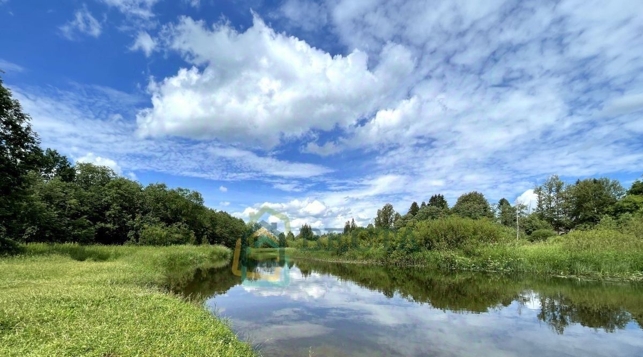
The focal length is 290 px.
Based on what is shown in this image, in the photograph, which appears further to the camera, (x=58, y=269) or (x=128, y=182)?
(x=128, y=182)

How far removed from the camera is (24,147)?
17578 millimetres

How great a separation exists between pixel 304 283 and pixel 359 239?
20332 millimetres

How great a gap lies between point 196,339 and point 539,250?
77.6ft

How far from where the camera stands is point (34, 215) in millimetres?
24609

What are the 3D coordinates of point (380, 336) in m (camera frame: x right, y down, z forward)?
(1.83, 4.89, 9.09)

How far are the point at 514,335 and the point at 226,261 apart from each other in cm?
3751

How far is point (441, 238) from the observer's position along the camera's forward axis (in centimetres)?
2791

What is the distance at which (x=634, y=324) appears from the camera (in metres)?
9.53

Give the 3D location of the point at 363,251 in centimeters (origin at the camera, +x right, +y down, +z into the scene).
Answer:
(503, 880, 3569)

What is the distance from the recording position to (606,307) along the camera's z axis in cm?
1138

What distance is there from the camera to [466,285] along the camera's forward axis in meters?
17.4

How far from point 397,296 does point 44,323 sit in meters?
13.6

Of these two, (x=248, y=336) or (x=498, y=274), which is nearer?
(x=248, y=336)

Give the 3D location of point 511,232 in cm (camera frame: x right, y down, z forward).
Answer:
(2950, 842, 4562)

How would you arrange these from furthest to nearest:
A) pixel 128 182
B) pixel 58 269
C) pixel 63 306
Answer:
1. pixel 128 182
2. pixel 58 269
3. pixel 63 306

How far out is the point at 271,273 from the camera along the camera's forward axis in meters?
27.8

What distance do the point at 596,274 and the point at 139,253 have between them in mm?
32880

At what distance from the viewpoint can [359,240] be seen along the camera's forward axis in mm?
39250

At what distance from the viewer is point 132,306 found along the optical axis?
730 centimetres

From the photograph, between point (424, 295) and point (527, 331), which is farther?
point (424, 295)

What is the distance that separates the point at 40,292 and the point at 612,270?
1034 inches

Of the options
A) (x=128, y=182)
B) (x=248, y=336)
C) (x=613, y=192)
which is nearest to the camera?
(x=248, y=336)
